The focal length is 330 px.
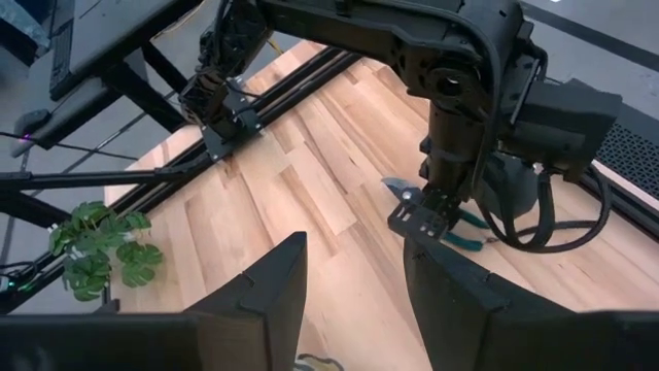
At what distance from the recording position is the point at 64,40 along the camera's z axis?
114.6 centimetres

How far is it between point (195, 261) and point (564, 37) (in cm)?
180.0

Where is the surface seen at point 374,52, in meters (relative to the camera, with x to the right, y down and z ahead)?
(0.039, -0.109, 0.268)

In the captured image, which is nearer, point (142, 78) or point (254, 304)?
point (254, 304)

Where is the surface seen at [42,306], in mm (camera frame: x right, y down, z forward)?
(-597, 250, 696)

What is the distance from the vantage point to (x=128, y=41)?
0.907m

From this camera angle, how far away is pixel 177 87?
155.1 cm

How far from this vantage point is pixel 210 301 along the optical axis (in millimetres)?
63

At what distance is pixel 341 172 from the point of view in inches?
22.14

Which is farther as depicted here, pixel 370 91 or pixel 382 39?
pixel 370 91

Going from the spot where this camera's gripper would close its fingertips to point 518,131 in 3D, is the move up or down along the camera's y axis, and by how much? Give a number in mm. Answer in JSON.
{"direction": "up", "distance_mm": 62}

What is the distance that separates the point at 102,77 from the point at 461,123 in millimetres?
1054

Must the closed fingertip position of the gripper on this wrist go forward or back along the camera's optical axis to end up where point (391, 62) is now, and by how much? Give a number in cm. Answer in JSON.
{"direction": "forward", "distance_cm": 15.5}

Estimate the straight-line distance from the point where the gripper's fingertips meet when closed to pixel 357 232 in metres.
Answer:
0.393

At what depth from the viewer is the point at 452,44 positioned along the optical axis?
0.221 metres

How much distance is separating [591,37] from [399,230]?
1.703 meters

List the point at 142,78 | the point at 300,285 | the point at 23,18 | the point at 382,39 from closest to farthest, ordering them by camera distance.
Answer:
the point at 300,285 < the point at 382,39 < the point at 142,78 < the point at 23,18

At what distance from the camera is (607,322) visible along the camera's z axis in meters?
0.038

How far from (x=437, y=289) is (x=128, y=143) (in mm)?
2817

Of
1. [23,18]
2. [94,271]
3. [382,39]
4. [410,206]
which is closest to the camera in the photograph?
[382,39]

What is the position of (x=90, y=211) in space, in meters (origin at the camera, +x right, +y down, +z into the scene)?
(-0.421, 0.043, 0.591)

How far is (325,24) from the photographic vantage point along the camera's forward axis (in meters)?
0.270

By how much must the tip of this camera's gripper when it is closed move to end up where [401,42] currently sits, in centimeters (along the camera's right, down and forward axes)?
(4.4, -12.4, 13.2)

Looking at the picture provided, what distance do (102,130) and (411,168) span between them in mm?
2910

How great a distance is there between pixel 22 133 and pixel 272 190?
0.894 m

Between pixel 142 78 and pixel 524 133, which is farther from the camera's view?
pixel 142 78

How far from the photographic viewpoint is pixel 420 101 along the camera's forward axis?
1.874 feet
